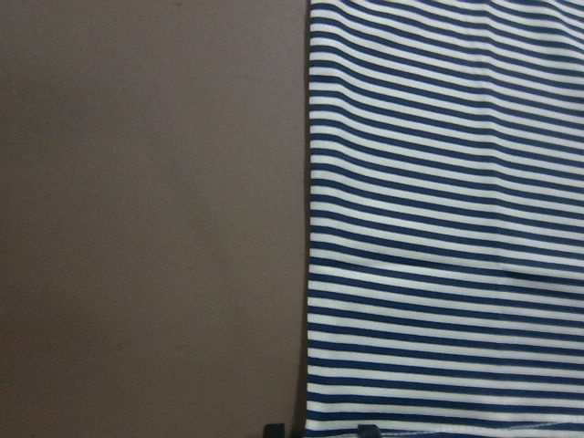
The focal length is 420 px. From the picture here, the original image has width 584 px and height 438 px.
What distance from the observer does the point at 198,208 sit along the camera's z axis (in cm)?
16.4

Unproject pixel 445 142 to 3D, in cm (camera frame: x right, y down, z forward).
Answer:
(6.9, -3.5, 19.0)

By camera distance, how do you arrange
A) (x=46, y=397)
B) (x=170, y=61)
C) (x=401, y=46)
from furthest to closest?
1. (x=401, y=46)
2. (x=170, y=61)
3. (x=46, y=397)

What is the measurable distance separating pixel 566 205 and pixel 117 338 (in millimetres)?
203

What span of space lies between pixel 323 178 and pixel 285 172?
0.052 ft

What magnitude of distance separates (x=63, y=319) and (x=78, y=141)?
0.213 ft

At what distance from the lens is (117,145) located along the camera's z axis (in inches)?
6.32

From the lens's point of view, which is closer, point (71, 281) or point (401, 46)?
point (71, 281)

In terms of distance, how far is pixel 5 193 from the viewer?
0.151 metres

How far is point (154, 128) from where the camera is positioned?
0.164 meters

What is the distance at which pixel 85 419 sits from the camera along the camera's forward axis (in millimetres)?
148

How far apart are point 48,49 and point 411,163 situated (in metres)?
0.152

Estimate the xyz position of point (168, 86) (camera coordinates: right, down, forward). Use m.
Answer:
(-0.049, -0.053, 0.167)

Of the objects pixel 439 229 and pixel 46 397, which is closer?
pixel 46 397

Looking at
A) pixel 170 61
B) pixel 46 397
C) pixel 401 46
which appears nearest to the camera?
pixel 46 397

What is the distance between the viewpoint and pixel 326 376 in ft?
0.542

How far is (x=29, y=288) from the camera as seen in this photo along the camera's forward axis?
149 millimetres

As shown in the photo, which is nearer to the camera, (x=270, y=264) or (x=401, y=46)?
(x=270, y=264)

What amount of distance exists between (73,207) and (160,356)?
2.48 inches

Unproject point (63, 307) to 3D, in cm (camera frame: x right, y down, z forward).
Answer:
(-8.1, 3.1, 15.1)

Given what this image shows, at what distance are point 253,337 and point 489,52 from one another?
0.170 metres

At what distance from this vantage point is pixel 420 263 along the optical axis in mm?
180

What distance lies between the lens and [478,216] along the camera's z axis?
0.188m
